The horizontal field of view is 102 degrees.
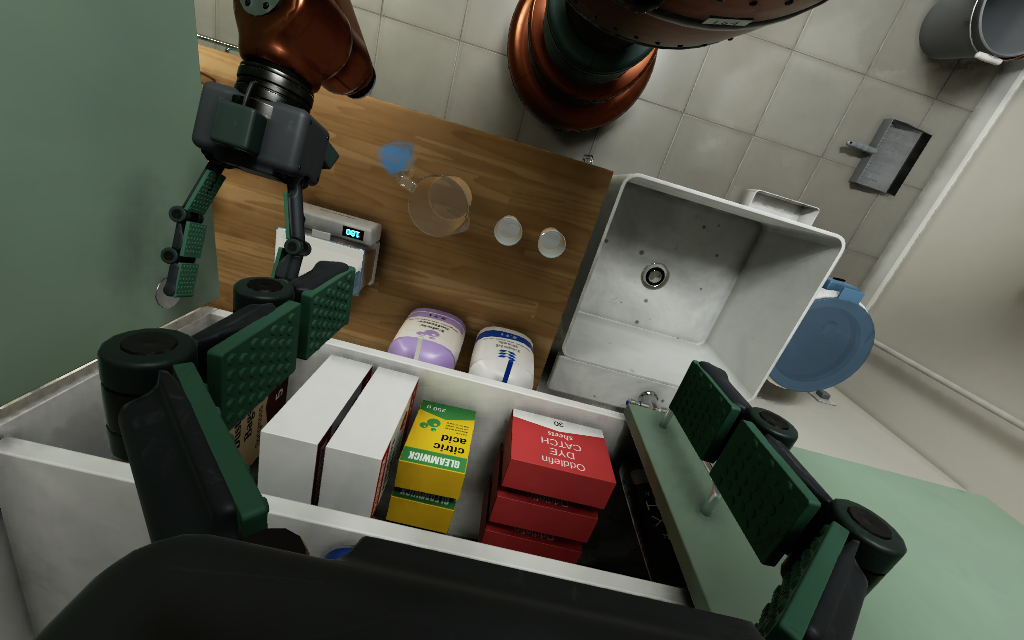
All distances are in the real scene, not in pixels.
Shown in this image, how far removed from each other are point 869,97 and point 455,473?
6.933 ft

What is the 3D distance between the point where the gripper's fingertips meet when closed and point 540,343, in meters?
0.918

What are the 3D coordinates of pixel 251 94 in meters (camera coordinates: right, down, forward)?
(-0.229, -0.199, 0.367)

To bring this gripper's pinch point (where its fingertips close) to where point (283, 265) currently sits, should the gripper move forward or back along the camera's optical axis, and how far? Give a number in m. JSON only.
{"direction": "forward", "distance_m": 0.231}

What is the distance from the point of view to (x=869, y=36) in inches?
60.54

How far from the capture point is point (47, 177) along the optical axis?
1.031 ft

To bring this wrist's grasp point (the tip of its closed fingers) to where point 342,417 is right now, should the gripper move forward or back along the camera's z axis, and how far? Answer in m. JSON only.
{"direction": "forward", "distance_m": 0.300}

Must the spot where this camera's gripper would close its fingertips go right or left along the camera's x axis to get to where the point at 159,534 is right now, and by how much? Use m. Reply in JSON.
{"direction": "left", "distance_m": 0.058}

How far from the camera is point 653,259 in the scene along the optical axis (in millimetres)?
1325

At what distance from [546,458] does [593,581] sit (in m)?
0.159

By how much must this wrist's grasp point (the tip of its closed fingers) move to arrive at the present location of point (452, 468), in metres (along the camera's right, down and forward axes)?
(-0.071, 0.159, 0.299)

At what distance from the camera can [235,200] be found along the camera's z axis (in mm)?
965

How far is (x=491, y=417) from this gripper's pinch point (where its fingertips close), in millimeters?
431

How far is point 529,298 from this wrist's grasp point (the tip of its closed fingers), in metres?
0.870

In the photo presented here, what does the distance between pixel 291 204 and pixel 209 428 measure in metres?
0.384

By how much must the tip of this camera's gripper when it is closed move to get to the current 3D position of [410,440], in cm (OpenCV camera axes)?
(-12.4, 13.4, 32.4)

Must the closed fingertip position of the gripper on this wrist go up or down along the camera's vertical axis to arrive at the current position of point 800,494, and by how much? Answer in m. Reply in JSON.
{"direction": "down", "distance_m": 0.036}

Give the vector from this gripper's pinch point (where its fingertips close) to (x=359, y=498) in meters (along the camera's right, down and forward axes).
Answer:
(-0.162, 0.176, 0.262)

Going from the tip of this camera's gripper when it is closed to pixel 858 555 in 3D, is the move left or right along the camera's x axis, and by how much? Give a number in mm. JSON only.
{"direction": "right", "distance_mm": 76}

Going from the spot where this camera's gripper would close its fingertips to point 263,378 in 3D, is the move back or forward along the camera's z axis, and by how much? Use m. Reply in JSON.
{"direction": "back", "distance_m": 0.057}
